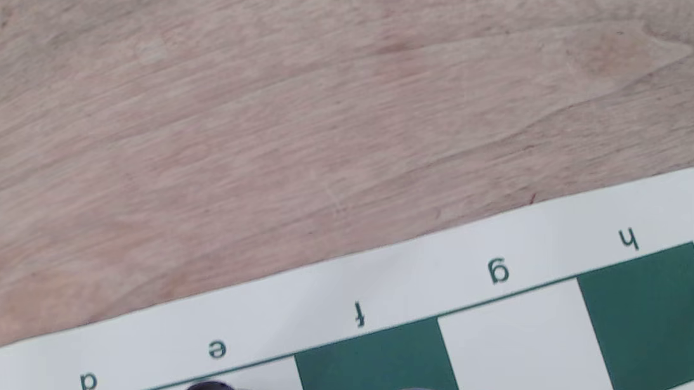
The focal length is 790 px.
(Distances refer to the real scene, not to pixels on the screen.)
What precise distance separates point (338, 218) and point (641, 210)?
84 millimetres

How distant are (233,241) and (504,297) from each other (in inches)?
2.91

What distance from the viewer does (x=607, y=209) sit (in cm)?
20.8

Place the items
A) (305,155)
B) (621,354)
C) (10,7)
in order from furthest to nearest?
1. (10,7)
2. (305,155)
3. (621,354)

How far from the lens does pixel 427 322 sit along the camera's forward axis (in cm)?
19.8

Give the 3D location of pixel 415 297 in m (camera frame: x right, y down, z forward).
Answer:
(0.017, 0.026, 0.201)

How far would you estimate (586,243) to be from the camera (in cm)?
20.4

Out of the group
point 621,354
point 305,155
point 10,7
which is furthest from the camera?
point 10,7

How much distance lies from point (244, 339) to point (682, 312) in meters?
0.117

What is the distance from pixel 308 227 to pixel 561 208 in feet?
0.225

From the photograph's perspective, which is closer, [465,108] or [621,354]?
[621,354]

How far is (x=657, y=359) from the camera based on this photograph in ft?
0.621

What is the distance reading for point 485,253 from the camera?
204 mm

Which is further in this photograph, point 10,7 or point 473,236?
point 10,7

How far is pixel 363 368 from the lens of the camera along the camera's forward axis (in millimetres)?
194

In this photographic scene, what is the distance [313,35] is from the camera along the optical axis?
23.8 centimetres

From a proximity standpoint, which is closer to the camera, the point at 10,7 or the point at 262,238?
the point at 262,238

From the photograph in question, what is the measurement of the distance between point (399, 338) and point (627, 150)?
0.087 m

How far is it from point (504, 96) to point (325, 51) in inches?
2.18

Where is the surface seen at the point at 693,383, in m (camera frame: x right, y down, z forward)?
(0.091, 0.049, 0.186)

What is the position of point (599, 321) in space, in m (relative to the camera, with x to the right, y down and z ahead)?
(0.066, 0.032, 0.195)

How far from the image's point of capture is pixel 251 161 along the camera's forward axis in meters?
0.221

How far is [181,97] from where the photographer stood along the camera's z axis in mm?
232
